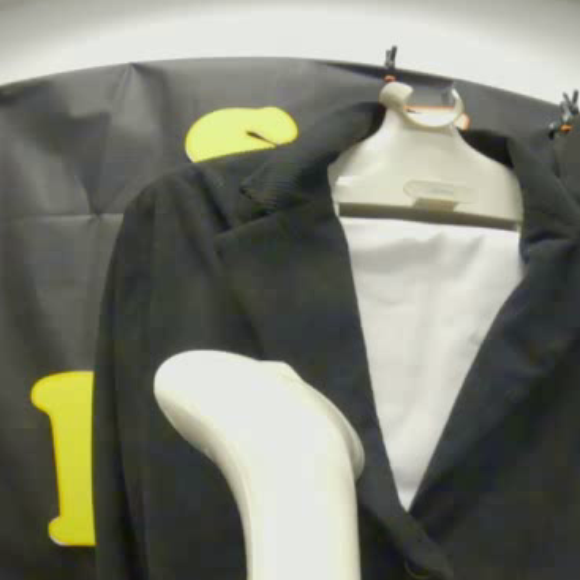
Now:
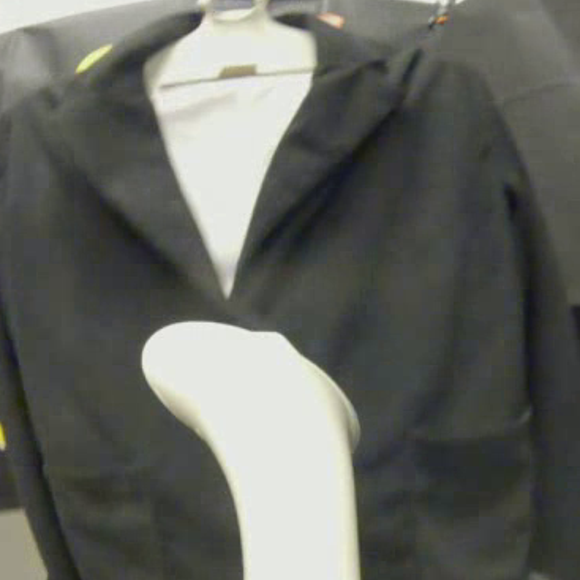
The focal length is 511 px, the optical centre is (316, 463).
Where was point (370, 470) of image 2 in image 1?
out of view
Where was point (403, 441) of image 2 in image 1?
out of view
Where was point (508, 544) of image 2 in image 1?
out of view
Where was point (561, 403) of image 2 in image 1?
out of view
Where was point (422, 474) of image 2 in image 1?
out of view
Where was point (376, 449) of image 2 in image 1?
out of view
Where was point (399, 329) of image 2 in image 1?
[567, 559]
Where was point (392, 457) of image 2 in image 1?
out of view
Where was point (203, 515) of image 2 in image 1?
out of view
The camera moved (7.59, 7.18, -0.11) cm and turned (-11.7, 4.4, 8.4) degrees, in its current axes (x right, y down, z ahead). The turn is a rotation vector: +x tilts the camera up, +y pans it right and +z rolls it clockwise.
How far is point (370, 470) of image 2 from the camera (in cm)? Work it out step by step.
In image 1: out of view, so can't triangulate
Depth by eye: about 29.0 cm
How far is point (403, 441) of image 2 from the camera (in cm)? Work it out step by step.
In image 1: out of view, so can't triangulate
Depth by eye: about 28.7 cm
